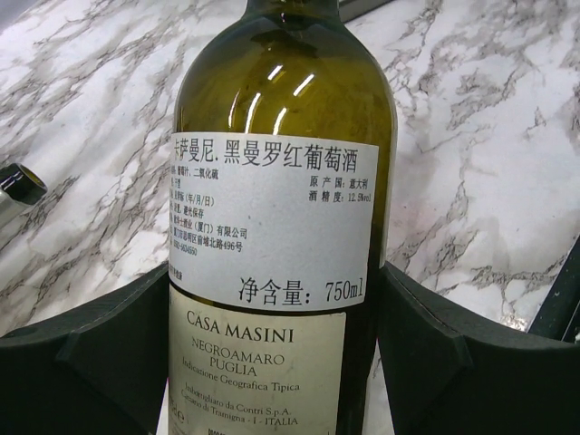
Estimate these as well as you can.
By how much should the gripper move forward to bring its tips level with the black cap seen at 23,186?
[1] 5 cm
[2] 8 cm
2
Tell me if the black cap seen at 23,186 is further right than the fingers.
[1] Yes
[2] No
2
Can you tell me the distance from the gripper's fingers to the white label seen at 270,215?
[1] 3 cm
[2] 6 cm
2
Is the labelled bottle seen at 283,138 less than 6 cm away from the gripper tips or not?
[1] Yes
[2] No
2
